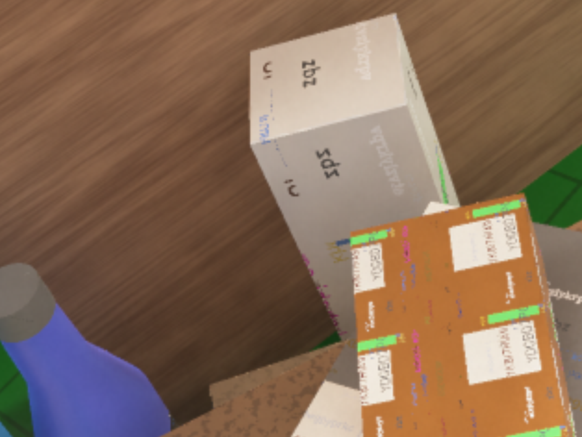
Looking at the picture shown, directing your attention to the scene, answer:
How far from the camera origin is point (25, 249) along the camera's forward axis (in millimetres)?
688

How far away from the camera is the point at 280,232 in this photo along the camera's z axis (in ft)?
2.551

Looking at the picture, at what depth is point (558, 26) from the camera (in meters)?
0.817

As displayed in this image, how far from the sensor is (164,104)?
2.265 ft

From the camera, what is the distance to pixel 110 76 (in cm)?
66.5

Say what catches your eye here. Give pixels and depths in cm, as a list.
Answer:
- bottle [97, 432]: 64.6 cm
- box [466, 402]: 51.9 cm
